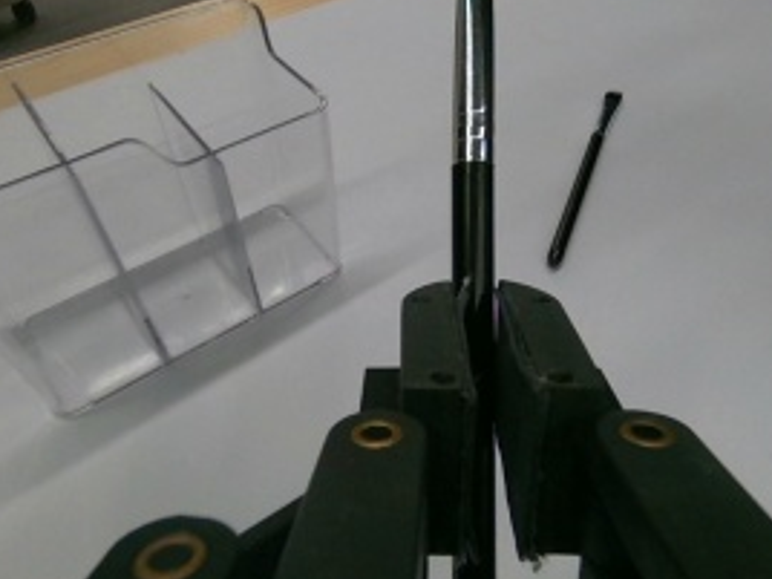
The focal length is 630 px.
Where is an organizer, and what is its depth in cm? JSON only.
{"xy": [105, 191], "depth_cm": 18.0}
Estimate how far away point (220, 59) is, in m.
0.236
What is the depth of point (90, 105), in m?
0.220
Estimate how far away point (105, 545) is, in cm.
20.2
